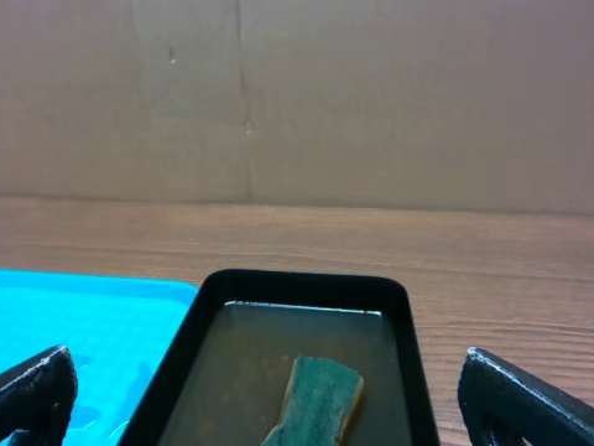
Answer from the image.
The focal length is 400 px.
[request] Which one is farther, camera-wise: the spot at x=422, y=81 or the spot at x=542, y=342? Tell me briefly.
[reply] The spot at x=422, y=81 is further away.
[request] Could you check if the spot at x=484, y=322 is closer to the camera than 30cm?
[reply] No
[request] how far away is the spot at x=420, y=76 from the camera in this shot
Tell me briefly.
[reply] I'd say 54.6cm.
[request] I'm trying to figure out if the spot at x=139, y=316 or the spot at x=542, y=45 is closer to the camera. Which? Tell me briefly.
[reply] It's the spot at x=139, y=316.
